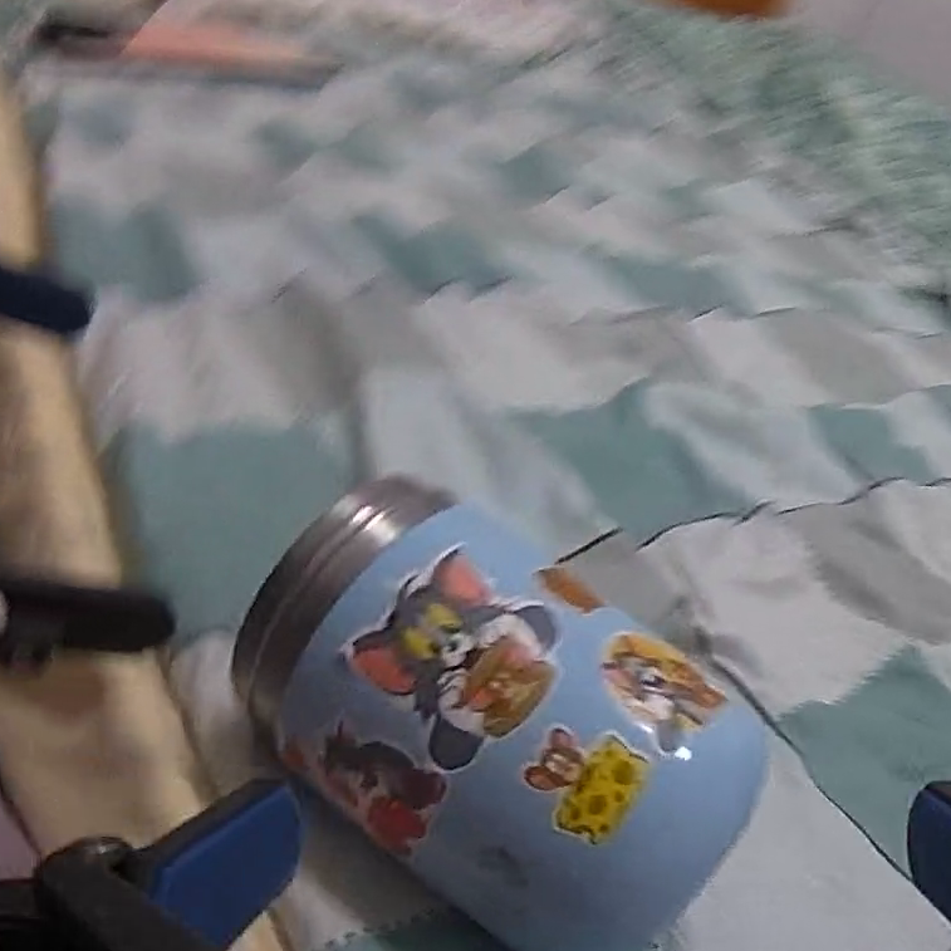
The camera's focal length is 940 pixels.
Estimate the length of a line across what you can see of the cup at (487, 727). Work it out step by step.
True size ≈ 7.9 cm
Edges: (390, 857), (591, 590)
Size in the image = √((591 − 390)² + (857 − 590)²) = 334 px
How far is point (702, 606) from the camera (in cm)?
36.2
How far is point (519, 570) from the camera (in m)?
0.219
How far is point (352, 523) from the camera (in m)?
0.215
